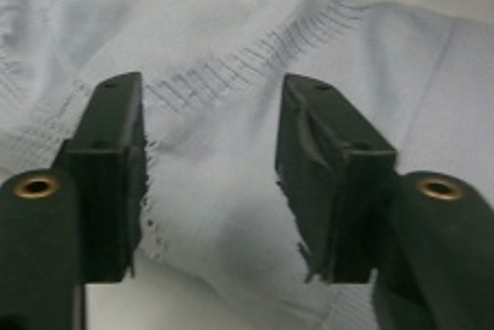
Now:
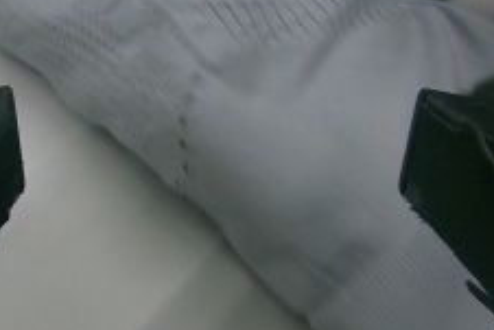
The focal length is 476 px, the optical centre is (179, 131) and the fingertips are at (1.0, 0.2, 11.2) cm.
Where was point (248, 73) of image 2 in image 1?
[198, 139]
